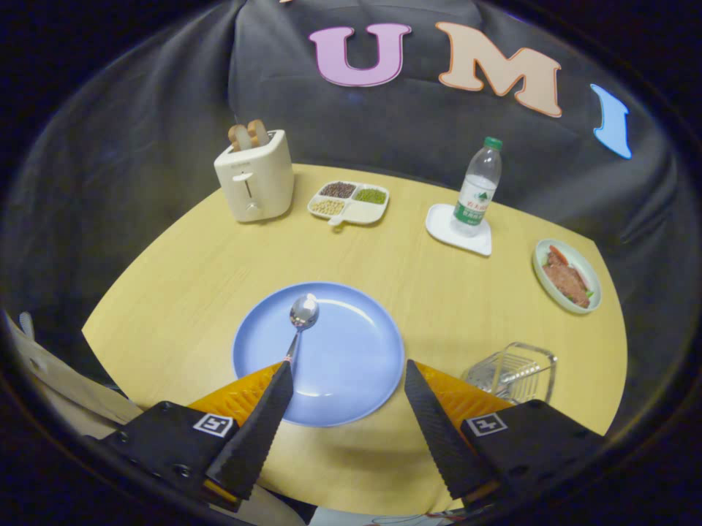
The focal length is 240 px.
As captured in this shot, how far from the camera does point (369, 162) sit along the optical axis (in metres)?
0.686

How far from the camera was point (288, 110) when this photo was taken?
62.5 centimetres

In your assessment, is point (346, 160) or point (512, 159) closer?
point (512, 159)

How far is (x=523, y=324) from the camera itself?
0.979 ft

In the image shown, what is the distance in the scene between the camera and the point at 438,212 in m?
0.496

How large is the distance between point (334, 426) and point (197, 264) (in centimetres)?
40.3

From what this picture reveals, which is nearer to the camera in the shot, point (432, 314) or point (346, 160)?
point (432, 314)

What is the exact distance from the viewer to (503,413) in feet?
0.196

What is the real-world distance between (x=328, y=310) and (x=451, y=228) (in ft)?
1.041

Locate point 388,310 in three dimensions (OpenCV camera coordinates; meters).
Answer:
(0.053, 0.077, 0.329)

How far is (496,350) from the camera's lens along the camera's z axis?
0.901 feet

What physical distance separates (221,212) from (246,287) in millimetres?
294

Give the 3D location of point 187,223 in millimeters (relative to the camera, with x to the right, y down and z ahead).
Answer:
(-418, -120, 504)

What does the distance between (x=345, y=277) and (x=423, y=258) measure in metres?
0.143

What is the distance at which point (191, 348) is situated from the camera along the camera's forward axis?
28.3 centimetres

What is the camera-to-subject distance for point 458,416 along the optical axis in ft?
0.235

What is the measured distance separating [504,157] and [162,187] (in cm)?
112.2

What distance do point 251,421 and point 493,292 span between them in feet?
1.287

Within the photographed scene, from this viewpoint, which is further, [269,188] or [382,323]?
[269,188]

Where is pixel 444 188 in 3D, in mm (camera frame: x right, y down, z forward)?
(256, -236, 594)

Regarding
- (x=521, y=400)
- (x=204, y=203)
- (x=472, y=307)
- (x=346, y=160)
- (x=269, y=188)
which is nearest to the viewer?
(x=521, y=400)

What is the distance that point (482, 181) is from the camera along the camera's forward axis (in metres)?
0.348

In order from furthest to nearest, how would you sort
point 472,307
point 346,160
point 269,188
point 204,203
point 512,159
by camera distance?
point 346,160, point 204,203, point 512,159, point 269,188, point 472,307
